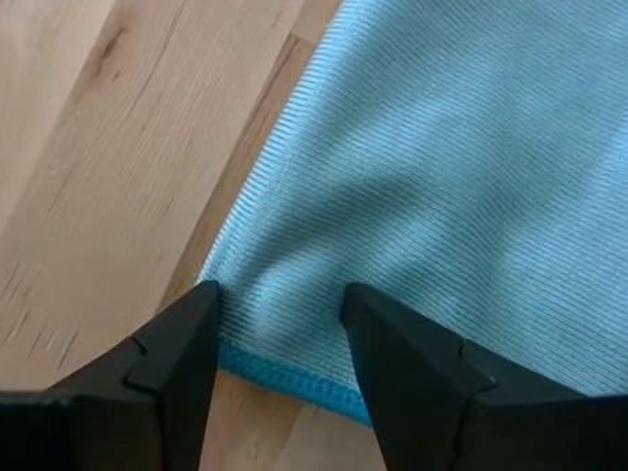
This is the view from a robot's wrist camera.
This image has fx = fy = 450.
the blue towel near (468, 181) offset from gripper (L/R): right 4cm
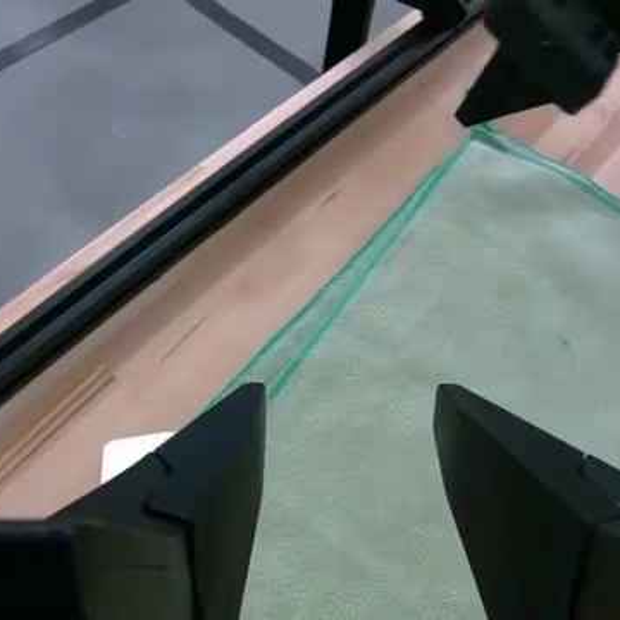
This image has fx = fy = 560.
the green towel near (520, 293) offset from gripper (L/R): right 11cm
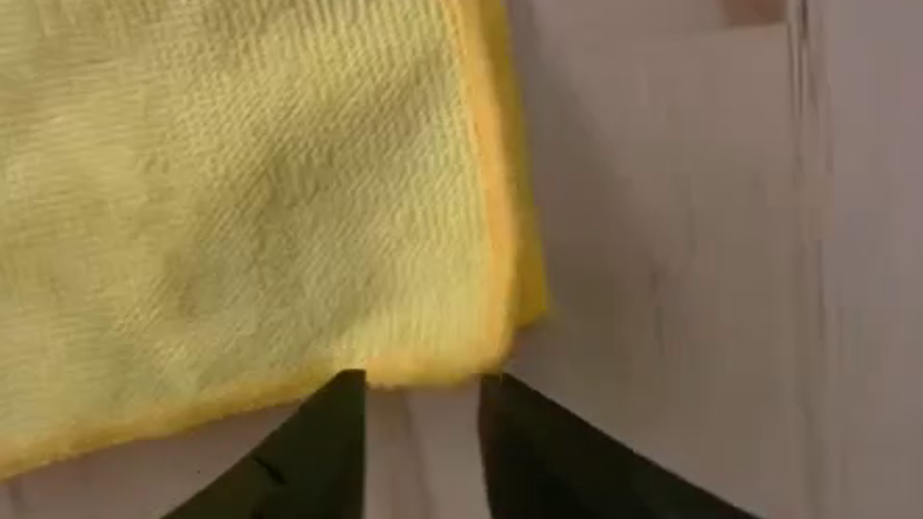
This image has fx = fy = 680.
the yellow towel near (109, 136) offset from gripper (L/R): left 6cm
